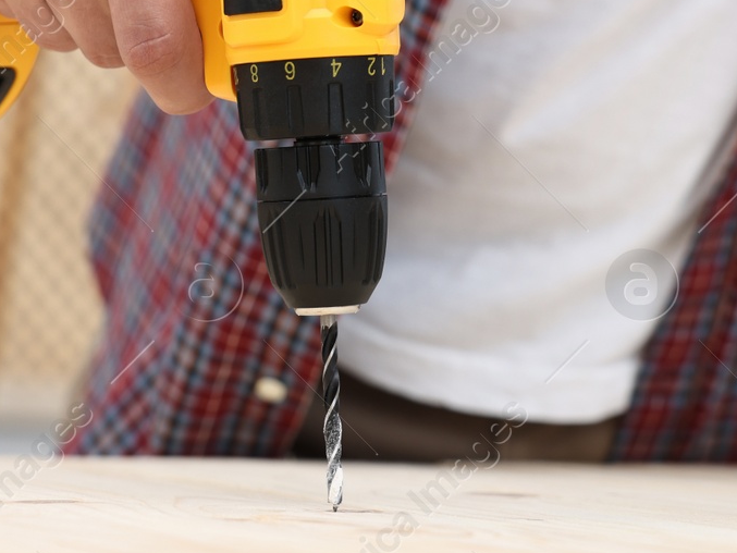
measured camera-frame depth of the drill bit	64cm
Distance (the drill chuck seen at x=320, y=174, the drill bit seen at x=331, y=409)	7cm
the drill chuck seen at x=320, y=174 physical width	4cm
